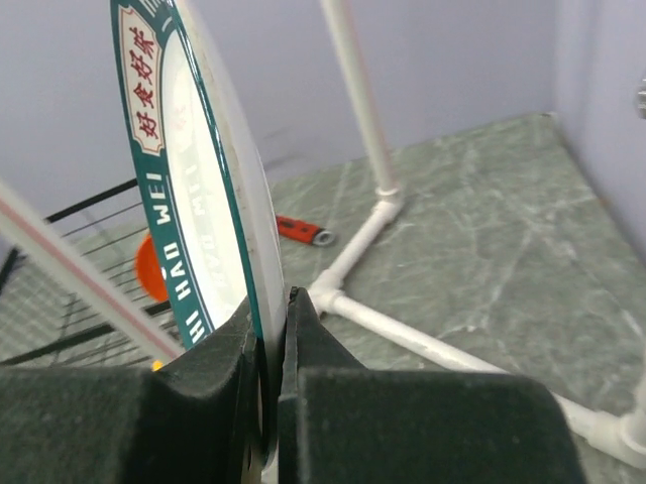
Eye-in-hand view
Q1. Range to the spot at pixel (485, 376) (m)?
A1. 0.035m

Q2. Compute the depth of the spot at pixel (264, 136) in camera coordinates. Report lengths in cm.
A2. 78.9cm

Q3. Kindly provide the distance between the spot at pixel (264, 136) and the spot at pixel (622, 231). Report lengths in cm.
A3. 56.0cm

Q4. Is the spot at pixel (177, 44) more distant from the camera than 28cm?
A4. no

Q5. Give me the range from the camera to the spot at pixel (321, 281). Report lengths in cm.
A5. 60.4cm

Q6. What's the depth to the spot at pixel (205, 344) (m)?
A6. 0.092m

